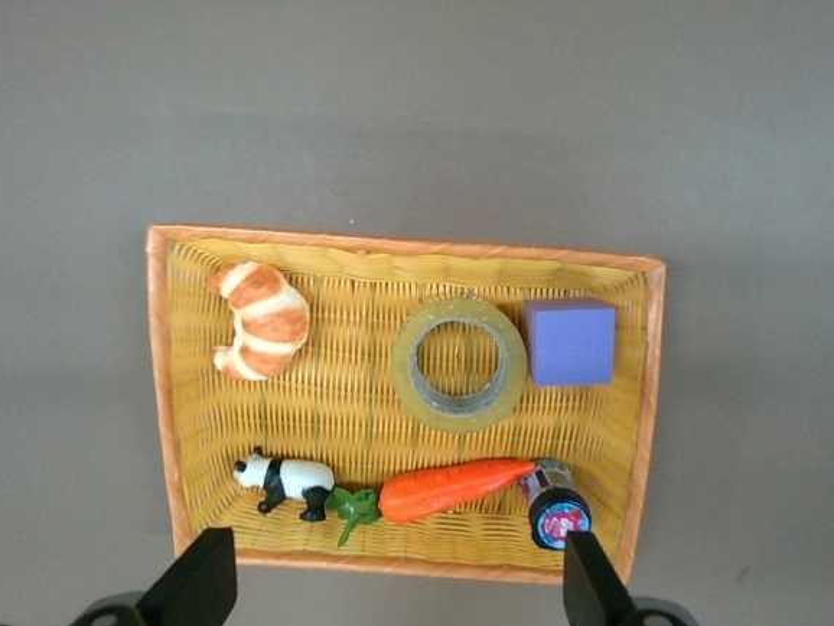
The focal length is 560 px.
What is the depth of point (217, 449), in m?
0.502
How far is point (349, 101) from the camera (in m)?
0.456
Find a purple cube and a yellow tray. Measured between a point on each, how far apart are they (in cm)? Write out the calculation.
Purple cube: at (569, 344), depth ≈ 43.0 cm
Yellow tray: at (160, 362), depth ≈ 43.8 cm
Difference across the image ≈ 31.9 cm
Depth difference = 43.8 - 43.0 = 0.8 cm
Distance = sqrt(difference across the image^2 + depth difference^2) = sqrt(31.9^2 + 0.8^2) = 31.9 cm
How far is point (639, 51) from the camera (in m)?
0.446
